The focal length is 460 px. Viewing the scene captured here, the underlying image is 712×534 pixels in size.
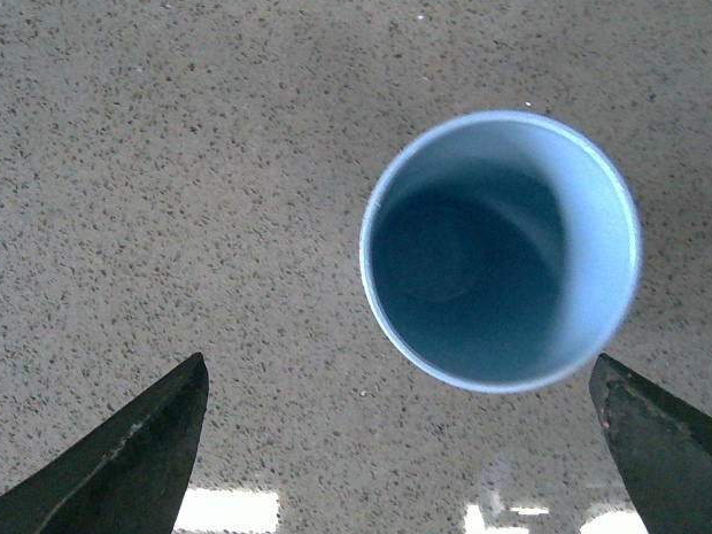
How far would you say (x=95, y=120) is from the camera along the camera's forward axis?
0.230 metres

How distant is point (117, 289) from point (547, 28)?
258mm

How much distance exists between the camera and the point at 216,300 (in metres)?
0.230

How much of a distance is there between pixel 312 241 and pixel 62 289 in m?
0.129

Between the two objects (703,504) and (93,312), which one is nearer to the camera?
(703,504)

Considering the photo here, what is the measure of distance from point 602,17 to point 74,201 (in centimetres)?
28.7

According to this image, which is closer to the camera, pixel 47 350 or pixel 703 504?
pixel 703 504

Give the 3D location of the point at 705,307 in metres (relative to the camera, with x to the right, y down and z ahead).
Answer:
(0.181, 0.021, 0.236)

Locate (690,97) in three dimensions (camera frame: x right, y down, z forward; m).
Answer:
(0.174, -0.088, 0.239)

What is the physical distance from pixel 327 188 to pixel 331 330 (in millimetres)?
71

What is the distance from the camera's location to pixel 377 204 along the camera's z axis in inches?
4.86

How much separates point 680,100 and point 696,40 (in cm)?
3.2

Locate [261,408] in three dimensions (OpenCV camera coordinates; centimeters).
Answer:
(-4.8, 7.1, 22.9)

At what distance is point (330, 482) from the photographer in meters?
0.229

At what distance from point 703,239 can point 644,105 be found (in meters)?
0.076

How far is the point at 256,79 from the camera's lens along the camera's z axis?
0.765 feet

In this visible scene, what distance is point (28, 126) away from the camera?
0.753 ft

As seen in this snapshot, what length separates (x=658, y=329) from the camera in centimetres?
23.5

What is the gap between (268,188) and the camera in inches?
9.12

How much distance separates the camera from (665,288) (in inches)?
9.28
